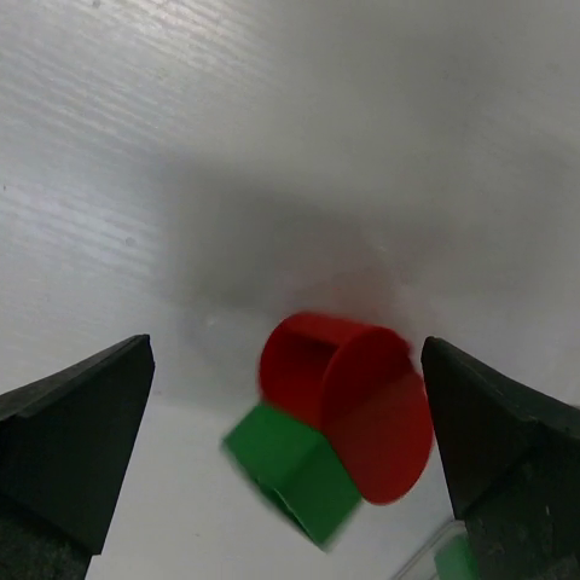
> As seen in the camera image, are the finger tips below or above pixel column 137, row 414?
In the camera image, the finger tips are above pixel column 137, row 414.
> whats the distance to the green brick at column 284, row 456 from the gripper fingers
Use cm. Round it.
Close to 3 centimetres.
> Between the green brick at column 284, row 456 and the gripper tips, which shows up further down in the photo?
In the photo, the green brick at column 284, row 456 appears further down.
